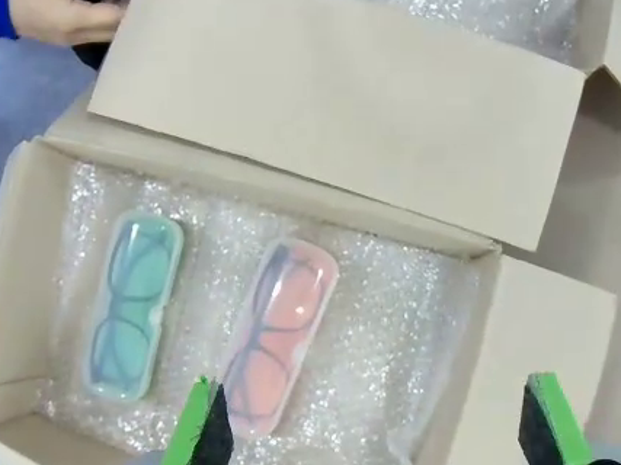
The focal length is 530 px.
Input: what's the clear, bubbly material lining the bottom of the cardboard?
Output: it's bubble wrap.
Input: What depth would a depth sensor at the camera report for the pale pink case at 277,330? Give it in millimetres.
Output: Roughly 424 mm.
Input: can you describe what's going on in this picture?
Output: a cardboard box lined with bubble wrap holds two glasses cases, one green and one pink, each with glasses showing through. the gripper's green-tipped fingers are at the bottom edge, and part of another box with bubble wrap is at the top. someone's hand is also visible in the top left corner.
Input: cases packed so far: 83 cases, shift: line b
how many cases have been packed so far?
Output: 83 cases have been packed so far.
Input: Estimate the camera's range to the mint-green case at 133,305. Give it in millimetres.
Output: Roughly 440 mm.
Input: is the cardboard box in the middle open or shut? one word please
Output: open
